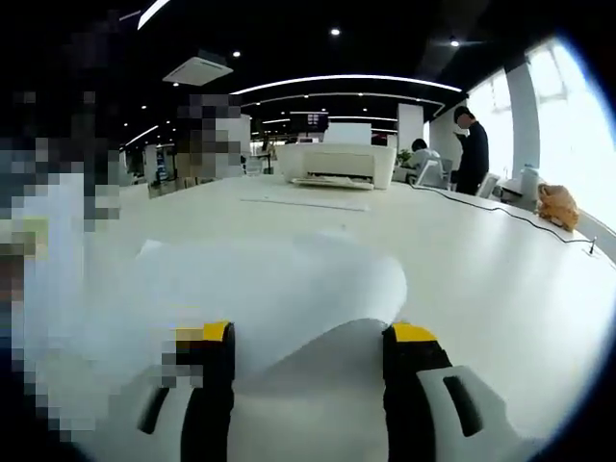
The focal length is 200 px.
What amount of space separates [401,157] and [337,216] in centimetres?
332.5

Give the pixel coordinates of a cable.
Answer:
(499, 209)

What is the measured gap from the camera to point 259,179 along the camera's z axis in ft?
3.01

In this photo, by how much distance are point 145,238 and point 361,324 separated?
1.128 feet

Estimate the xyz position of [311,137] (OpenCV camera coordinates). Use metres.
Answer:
(0.046, -1.588, 3.063)

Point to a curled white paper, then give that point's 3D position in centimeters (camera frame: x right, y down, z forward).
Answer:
[279,289], at (-2.4, 4.6, 16.4)

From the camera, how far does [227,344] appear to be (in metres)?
0.08

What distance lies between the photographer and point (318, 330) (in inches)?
4.78

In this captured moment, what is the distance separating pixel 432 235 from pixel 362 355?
0.25m

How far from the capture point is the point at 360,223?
0.33 m

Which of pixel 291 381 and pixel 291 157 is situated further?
pixel 291 157

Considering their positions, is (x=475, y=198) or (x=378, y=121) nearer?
(x=475, y=198)

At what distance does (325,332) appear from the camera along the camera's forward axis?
120 millimetres

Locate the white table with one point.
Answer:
(500, 289)

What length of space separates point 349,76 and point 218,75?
246.6 cm

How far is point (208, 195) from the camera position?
570mm

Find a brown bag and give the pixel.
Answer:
(556, 204)

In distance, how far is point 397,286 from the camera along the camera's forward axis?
6.42 inches

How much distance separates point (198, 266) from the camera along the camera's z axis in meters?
0.19

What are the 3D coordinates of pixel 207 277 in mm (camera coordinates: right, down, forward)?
(-97, 42, 174)

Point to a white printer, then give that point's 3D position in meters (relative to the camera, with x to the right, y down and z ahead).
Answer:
(337, 163), at (0.101, -0.250, 0.681)
